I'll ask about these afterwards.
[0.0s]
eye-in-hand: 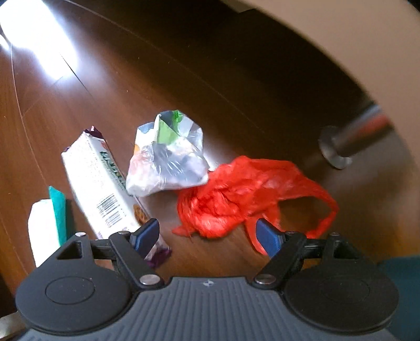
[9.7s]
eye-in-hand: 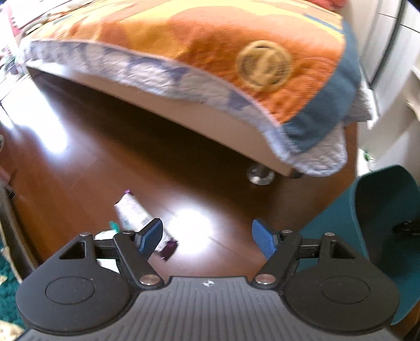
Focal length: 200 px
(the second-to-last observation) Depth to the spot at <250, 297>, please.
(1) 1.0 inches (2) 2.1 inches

2

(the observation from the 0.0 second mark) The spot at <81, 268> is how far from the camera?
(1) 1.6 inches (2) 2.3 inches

2

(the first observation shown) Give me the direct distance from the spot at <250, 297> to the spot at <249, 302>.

0.1 inches

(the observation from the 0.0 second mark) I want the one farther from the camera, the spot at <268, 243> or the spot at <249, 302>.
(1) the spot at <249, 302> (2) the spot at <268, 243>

2

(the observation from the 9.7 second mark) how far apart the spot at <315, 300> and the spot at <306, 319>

0.4 inches

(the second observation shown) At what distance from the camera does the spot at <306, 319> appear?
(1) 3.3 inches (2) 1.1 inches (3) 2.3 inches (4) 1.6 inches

4

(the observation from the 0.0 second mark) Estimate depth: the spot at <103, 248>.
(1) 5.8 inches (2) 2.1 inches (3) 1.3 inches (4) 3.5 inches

4

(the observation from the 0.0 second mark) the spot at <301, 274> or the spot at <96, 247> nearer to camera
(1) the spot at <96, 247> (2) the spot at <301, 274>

2

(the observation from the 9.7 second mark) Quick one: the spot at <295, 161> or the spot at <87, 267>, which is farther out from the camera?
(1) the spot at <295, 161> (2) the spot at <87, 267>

1

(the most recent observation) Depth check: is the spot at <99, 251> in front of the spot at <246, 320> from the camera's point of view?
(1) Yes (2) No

2

